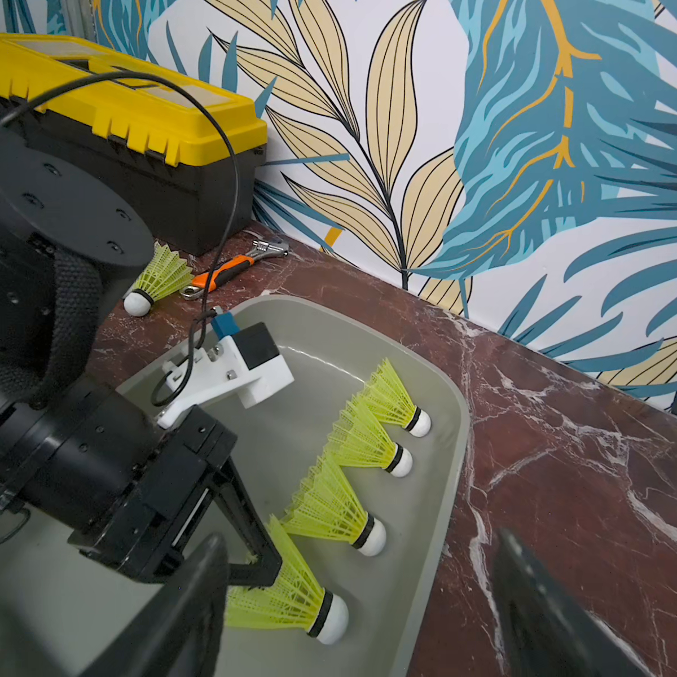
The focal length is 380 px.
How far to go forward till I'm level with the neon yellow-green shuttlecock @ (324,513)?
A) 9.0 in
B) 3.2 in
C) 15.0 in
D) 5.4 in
D
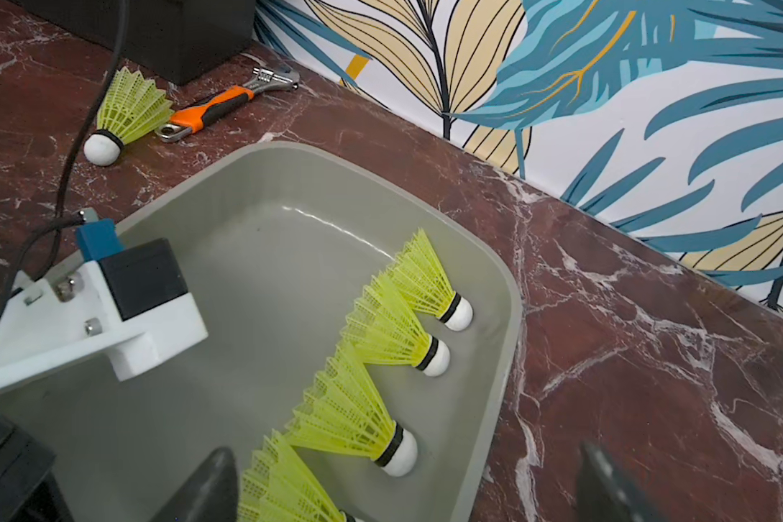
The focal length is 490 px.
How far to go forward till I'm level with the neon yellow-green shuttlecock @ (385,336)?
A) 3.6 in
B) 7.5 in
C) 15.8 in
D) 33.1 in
B
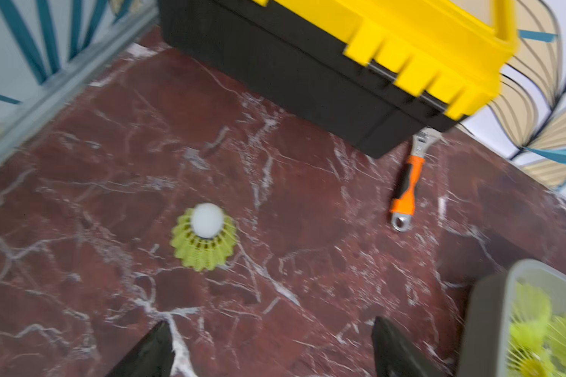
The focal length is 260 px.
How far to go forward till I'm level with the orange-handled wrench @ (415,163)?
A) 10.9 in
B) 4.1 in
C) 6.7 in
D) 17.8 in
A
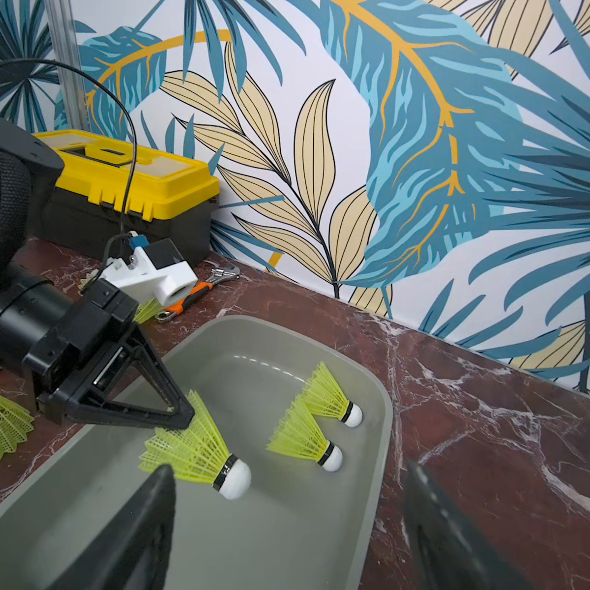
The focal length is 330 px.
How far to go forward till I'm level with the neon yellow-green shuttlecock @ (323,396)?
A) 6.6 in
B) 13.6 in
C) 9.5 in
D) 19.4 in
C
